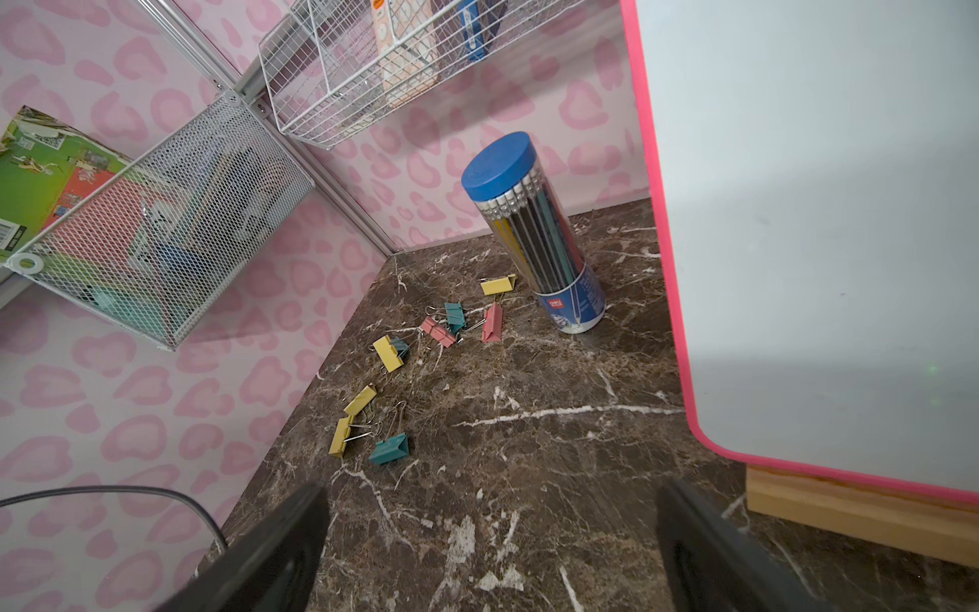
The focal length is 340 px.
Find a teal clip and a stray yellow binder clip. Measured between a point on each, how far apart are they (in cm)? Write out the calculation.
Teal clip: at (392, 449), depth ~ 42.8 cm
Stray yellow binder clip: at (341, 434), depth ~ 50.0 cm
Offset in the image plane ~ 9.4 cm
Depth offset = 50.0 - 42.8 = 7.2 cm
Distance = sqrt(offset in the image plane**2 + depth offset**2) = sqrt(9.4**2 + 7.2**2) = 11.8 cm
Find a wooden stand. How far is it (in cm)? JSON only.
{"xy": [861, 506], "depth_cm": 16.9}
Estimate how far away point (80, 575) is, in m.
0.484
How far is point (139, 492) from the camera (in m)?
0.533
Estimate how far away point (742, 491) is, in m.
0.242
